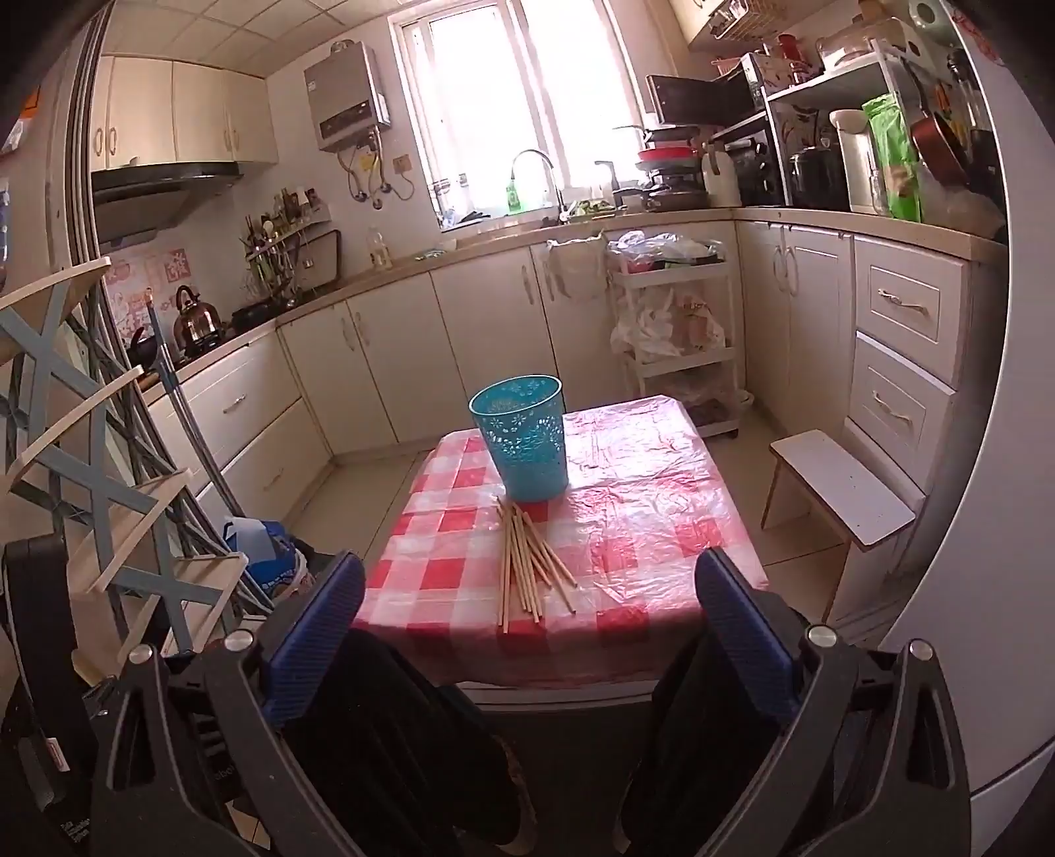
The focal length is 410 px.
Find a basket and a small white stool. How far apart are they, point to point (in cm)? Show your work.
Basket: at (518, 414), depth ≈ 53.5 cm
Small white stool: at (815, 471), depth ≈ 72.7 cm
Difference across the image ≈ 64.6 cm
Depth difference = 72.7 - 53.5 = 19.2 cm
Total distance = √(difference across the image² + depth difference²) = √(64.6² + 19.2²) = 67.4 cm
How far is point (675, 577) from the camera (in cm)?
42.4
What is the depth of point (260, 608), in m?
0.585
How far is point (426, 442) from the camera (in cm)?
175.2
